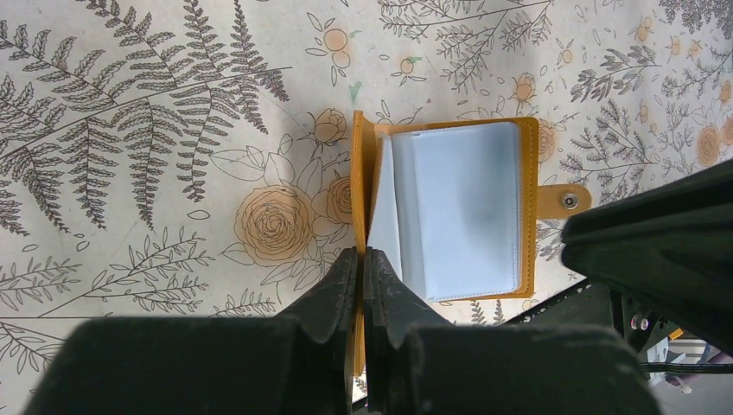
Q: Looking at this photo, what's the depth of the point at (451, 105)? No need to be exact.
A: approx. 9 in
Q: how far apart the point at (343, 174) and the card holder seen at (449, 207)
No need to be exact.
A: approx. 2 in
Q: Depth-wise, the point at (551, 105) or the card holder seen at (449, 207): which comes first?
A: the card holder seen at (449, 207)
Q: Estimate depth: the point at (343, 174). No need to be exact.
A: approx. 8 in
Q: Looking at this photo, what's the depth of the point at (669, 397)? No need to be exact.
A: approx. 14 in
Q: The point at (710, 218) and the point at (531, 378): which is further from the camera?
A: the point at (710, 218)
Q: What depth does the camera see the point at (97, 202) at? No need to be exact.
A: approx. 6 in
